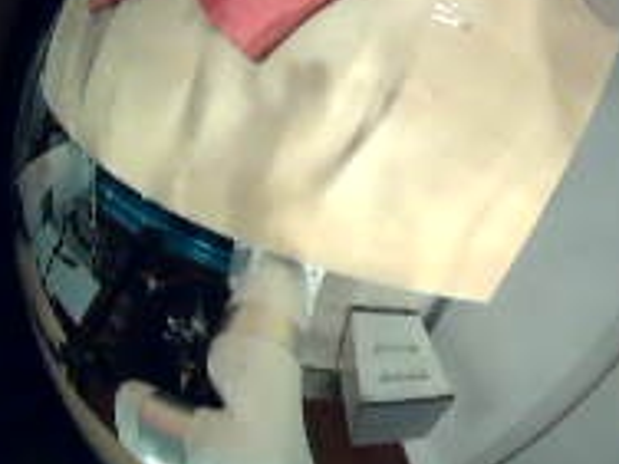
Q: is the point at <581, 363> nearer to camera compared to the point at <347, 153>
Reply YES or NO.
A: NO
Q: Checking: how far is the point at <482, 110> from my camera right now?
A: About 21.8 centimetres.
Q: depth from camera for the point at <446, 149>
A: The camera is 25.0 centimetres from the point at <446, 149>.
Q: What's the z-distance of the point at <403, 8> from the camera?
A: Close to 19.0 centimetres.
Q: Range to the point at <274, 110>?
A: Roughly 26.6 centimetres from the viewpoint.
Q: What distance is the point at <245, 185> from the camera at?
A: Close to 31.0 centimetres.
